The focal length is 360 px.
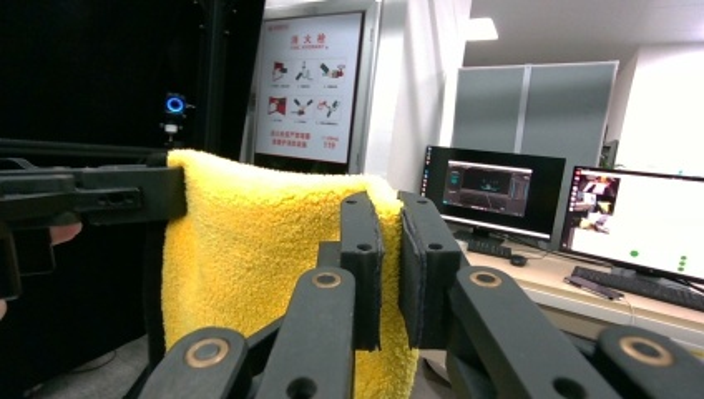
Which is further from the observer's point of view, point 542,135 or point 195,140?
point 542,135

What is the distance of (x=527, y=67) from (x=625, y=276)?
3.316ft

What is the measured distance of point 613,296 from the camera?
110.7cm

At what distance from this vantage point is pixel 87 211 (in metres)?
0.155

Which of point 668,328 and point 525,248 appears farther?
point 525,248

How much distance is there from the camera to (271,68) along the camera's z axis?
5.357 feet

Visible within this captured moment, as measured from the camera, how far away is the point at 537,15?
3.269m

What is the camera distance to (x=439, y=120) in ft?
6.333

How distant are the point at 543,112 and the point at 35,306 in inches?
87.67

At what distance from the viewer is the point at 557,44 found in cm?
364.7

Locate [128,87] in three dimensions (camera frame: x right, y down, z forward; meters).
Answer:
(-0.807, -0.412, 1.302)

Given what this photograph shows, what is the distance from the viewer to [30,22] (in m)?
1.040

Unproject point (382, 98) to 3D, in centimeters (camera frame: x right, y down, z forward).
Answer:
(12.5, -39.5, 140.3)

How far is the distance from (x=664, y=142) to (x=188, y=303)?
4375 millimetres

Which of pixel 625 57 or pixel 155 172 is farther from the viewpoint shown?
pixel 625 57

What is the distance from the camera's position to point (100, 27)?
118.9 cm

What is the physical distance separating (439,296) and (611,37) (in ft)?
14.381

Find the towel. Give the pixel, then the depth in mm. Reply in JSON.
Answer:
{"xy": [251, 241], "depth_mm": 140}
